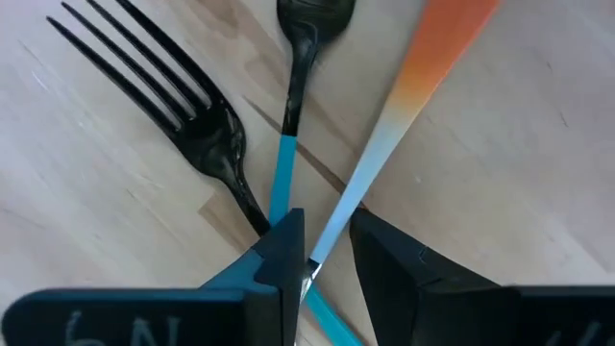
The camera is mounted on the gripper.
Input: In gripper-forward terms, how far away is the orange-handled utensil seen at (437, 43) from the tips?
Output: 1.0 cm.
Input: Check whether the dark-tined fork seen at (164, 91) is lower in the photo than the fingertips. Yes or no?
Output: No.
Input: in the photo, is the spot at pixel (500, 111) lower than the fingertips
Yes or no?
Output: No.
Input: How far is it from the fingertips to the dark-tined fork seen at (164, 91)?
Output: 7.7 cm.
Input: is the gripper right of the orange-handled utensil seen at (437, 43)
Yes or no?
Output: No.
